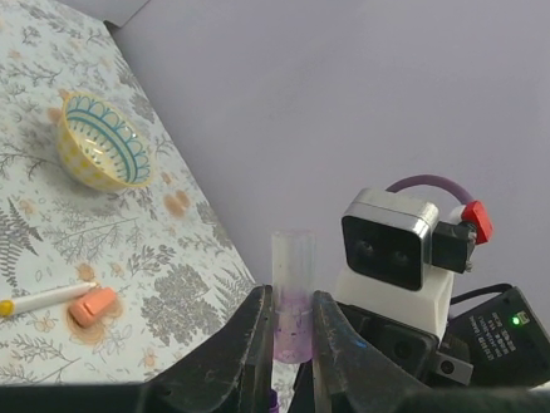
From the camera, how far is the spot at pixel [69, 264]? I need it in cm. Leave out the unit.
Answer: 47.0
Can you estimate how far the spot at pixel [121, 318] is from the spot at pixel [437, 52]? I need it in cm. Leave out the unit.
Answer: 57.6
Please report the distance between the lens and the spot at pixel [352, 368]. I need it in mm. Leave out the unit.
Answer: 83
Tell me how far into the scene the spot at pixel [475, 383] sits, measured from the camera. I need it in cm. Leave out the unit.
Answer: 26.5
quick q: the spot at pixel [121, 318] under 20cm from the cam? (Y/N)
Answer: N.
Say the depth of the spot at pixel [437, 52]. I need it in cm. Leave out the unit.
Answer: 73.5
